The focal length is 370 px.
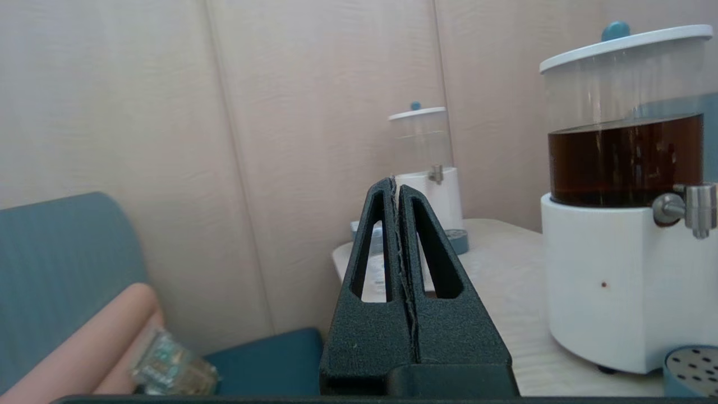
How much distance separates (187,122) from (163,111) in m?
0.077

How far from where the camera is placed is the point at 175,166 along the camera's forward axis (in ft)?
4.001

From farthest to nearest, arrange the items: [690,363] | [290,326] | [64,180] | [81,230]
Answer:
[290,326]
[64,180]
[81,230]
[690,363]

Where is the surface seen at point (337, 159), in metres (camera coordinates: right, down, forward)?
(-0.081, -0.173, 1.350)

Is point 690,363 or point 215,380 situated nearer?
point 690,363

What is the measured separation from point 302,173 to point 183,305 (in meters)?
0.640

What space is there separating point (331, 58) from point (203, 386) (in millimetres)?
1113

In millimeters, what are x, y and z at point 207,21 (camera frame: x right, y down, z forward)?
(-496, -600, 1178)

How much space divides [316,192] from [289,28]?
0.572 metres

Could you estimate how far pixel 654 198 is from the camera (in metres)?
0.449

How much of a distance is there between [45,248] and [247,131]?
662 millimetres

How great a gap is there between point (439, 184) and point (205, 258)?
0.852 m

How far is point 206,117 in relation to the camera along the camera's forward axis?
1219 mm

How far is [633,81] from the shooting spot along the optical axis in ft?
1.451

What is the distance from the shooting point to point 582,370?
526 mm

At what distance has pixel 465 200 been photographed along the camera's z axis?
4.867 ft

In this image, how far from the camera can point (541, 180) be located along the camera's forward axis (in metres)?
1.557

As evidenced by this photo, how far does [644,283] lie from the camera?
459 millimetres

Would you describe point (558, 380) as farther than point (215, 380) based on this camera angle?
No

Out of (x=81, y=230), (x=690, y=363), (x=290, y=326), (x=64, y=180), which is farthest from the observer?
(x=290, y=326)

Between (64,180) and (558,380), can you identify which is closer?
(558,380)

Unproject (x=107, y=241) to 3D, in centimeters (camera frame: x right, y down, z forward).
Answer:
(-71.3, 10.1, 102.0)

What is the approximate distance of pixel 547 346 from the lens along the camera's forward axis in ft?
1.938
